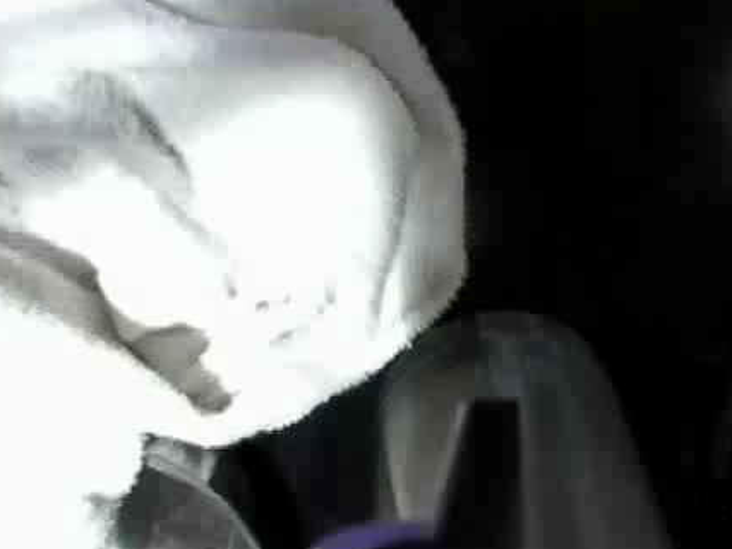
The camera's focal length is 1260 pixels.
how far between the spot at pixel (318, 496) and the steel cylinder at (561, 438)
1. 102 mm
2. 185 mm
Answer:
1
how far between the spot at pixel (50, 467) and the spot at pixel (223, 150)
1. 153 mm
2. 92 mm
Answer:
2
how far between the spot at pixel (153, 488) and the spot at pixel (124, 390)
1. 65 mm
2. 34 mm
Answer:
1
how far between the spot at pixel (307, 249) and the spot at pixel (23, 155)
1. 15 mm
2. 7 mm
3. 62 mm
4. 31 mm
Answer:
3
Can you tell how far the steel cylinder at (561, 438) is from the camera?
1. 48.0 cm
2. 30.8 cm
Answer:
2
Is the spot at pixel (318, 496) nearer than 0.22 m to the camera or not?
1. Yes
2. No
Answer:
2
